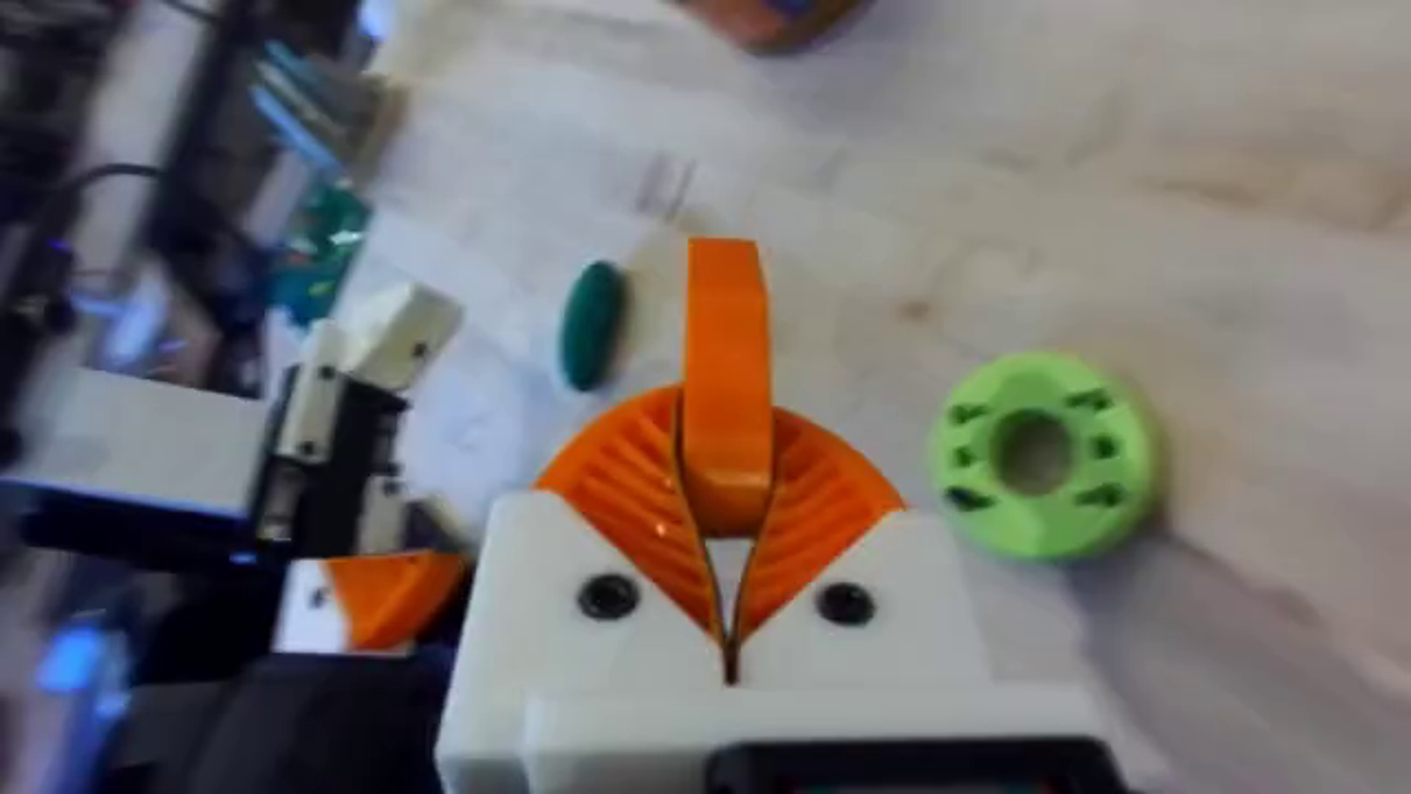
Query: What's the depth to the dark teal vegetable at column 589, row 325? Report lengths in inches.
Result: Around 21.3 inches.
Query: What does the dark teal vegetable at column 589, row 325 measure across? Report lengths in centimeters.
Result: Around 4.0 centimeters.
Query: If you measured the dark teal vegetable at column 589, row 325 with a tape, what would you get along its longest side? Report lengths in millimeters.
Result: Around 89 millimeters.
